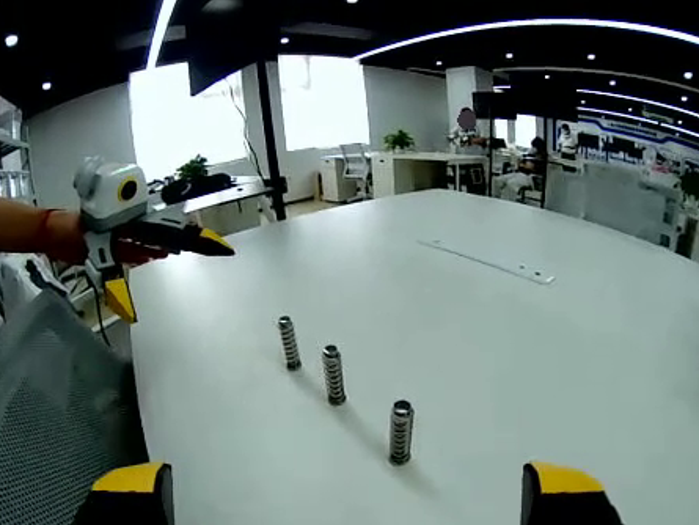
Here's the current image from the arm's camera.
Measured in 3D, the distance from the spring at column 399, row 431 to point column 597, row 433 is 7.5 inches.
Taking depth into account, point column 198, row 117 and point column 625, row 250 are 190.0 inches apart.
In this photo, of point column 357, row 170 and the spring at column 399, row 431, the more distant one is point column 357, row 170.
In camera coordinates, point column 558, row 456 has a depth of 7.6 inches.
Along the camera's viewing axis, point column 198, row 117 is 157.9 inches out.
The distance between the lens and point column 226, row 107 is 164.5 inches.
